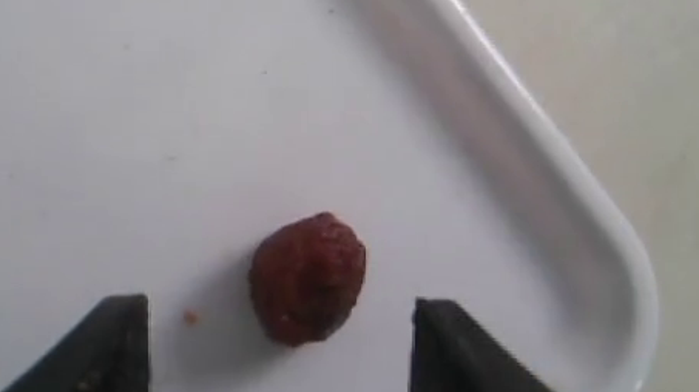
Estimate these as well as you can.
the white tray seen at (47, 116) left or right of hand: left
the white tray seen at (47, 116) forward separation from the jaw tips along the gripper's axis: 5.1 cm
